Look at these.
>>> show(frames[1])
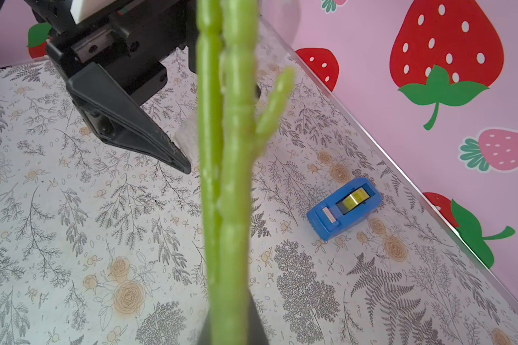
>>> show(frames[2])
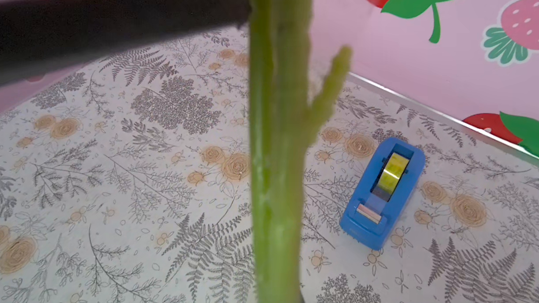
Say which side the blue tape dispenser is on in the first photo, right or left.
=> right
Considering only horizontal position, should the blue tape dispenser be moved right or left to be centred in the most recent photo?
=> left
